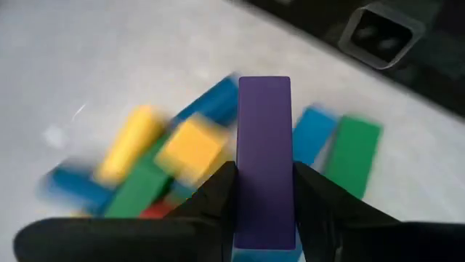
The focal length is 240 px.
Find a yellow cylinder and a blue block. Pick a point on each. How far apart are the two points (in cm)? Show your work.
Yellow cylinder: pixel (144, 126), depth ≈ 18.7 cm
Blue block: pixel (215, 105), depth ≈ 18.3 cm
Difference in the image plane ≈ 6.0 cm
Depth difference = 18.7 - 18.3 = 0.4 cm
Total distance = √(difference in the image plane² + depth difference²) = √(6.0² + 0.4²) = 6.0 cm
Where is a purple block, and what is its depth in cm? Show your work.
Pixel: (265, 225)
Edge pixels: (237, 163), (292, 163)
Size in pixels = 292 - 237 = 55 px
Actual size ≈ 2.2 cm
Depth = focal length · actual size / size in pixels = 240 · 2.2 / 55 = 9.6 cm
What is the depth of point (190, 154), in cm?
14.0
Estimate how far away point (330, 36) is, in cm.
21.3
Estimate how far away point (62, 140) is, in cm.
23.1
